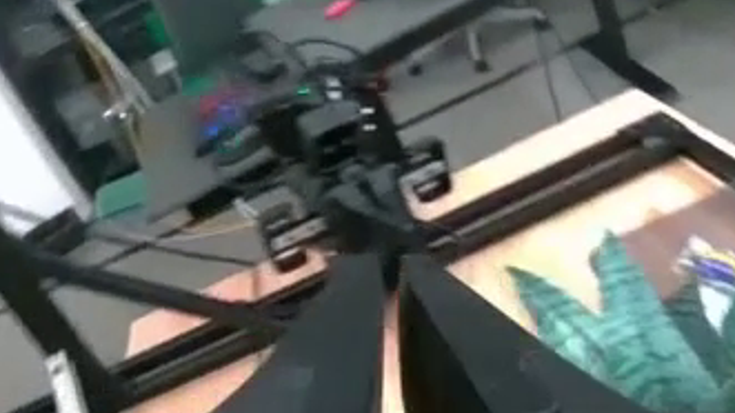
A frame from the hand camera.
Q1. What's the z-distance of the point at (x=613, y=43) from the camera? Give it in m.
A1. around 2.83 m

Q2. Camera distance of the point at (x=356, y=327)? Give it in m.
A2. around 0.08 m

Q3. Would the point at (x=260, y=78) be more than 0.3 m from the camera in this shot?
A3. yes

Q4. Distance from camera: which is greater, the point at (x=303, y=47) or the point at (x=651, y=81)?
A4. the point at (x=651, y=81)

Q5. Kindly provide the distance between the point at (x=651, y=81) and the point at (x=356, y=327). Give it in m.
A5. around 2.80 m

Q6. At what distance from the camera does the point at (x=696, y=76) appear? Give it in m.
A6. around 2.55 m

